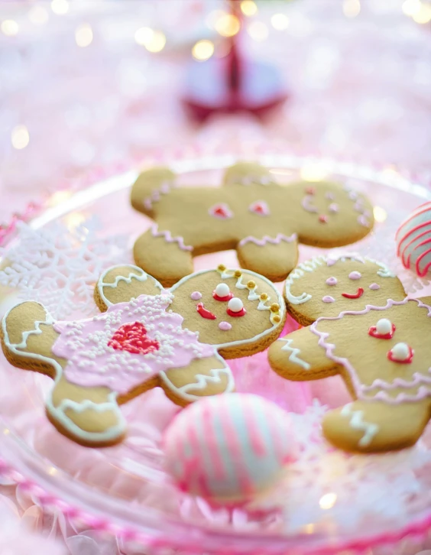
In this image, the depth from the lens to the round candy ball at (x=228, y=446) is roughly 300 mm.
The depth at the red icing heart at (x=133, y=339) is 346 mm.
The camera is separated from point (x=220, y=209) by 402 mm.
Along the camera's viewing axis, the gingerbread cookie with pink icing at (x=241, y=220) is 399 mm out.
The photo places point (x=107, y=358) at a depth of 341 mm.
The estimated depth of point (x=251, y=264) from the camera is 383 mm.
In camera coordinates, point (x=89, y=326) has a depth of 353 mm.
